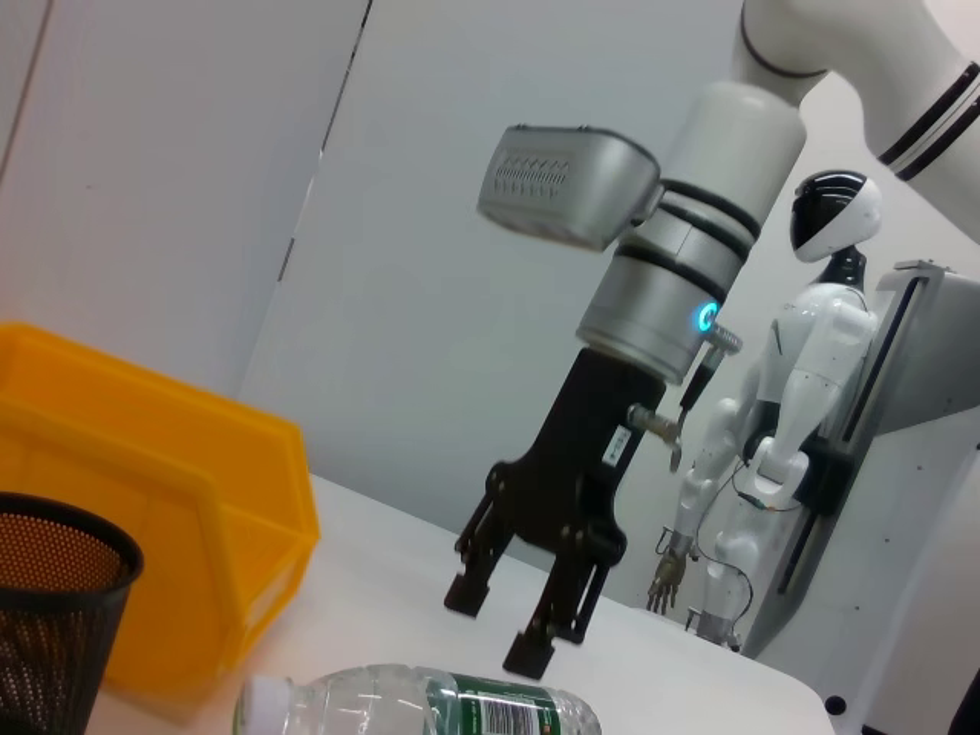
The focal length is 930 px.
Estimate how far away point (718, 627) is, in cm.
196.9
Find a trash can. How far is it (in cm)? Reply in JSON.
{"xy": [69, 565], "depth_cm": 38.1}
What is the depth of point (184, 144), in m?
0.667
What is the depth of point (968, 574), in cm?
254.1
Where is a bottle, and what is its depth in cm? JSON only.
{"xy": [372, 700], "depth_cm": 43.5}
